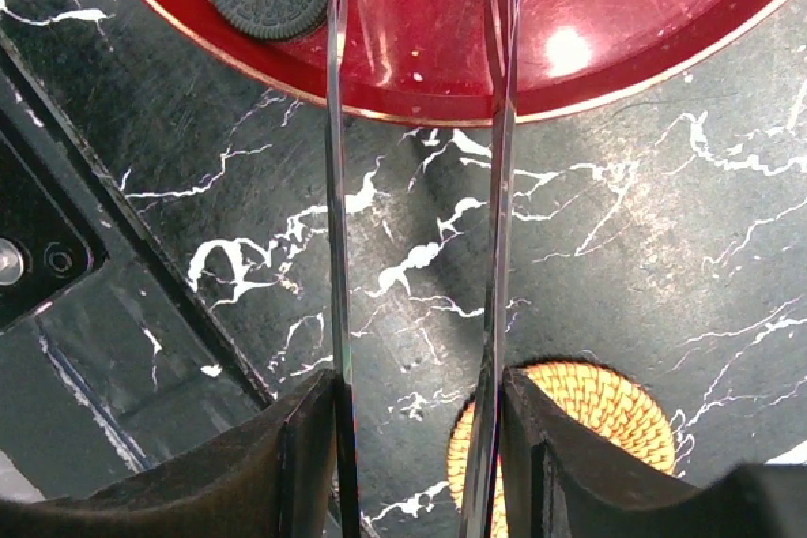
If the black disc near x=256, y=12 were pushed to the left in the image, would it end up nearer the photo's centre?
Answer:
no
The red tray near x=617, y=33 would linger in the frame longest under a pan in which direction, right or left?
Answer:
right
